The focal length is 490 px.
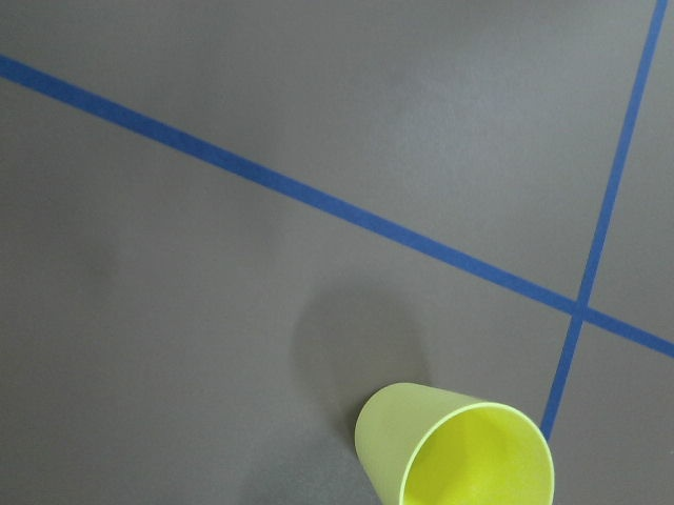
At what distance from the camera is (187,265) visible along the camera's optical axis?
24.6cm

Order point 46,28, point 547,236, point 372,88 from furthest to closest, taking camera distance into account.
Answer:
point 547,236 > point 372,88 > point 46,28

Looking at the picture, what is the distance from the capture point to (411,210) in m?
0.284

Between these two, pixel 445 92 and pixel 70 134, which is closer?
pixel 70 134

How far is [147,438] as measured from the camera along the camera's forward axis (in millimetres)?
238

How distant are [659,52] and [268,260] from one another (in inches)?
12.53

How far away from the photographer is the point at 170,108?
24.4 centimetres

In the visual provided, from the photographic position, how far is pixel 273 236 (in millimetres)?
259

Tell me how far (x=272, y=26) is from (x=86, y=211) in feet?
0.442

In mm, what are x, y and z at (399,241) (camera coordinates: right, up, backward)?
(36, 8, -282)

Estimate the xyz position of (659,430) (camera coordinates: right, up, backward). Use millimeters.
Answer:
(226, -123, -341)

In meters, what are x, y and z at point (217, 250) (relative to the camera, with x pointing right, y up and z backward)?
(-0.061, 0.002, -0.250)

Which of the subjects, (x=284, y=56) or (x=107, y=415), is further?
(x=284, y=56)

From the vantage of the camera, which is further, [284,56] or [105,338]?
[284,56]

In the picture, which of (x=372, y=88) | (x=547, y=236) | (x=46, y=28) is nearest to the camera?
(x=46, y=28)

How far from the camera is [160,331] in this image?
241 mm

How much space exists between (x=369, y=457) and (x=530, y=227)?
17.4 cm

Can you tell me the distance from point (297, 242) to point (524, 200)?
150mm

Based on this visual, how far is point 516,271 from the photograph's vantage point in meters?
0.307

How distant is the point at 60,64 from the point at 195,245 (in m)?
0.105

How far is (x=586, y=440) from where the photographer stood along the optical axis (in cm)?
32.1

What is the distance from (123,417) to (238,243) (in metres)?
0.100

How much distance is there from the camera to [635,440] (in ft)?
1.095
